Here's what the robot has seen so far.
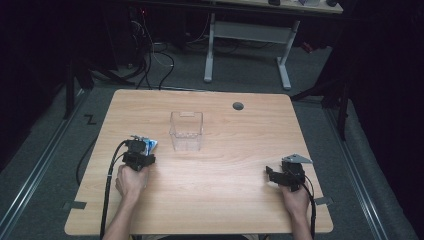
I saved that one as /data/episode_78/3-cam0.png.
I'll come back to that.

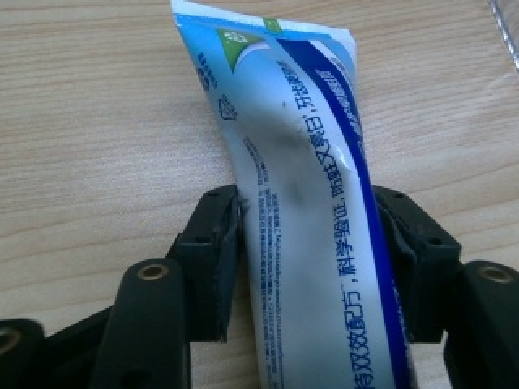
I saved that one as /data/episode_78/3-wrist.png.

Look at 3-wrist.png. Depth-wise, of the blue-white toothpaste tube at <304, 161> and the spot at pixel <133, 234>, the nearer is the blue-white toothpaste tube at <304, 161>.
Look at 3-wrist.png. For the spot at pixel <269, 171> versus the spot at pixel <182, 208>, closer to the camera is the spot at pixel <269, 171>.
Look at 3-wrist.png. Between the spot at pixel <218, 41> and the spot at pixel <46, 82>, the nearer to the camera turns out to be the spot at pixel <218, 41>.
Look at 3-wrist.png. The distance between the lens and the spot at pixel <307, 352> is 3 in.
